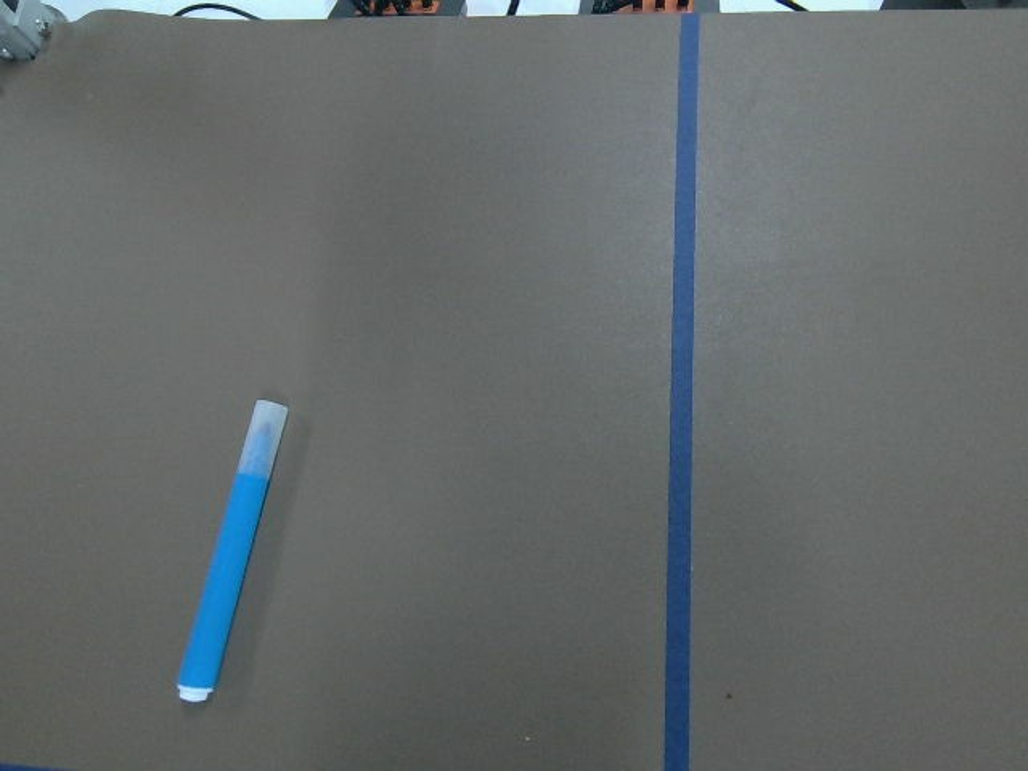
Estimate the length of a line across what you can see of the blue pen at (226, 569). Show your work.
Physical span ≈ 13.3 cm
Edge pixels: (192, 701), (270, 402)
Apparent span = √((270 − 192)² + (701 − 402)²) = 309 px
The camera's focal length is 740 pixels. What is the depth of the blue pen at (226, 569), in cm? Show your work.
Depth = focal length × physical span / apparent span = 740 × 13.3 / 309 = 31.9 cm
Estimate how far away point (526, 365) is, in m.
0.355
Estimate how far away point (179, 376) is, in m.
0.369
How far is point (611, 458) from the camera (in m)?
0.338
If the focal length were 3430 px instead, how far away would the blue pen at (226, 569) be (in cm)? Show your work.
Depth = focal length × physical span / apparent span = 3430 × 13.3 / 309 = 147.6 cm
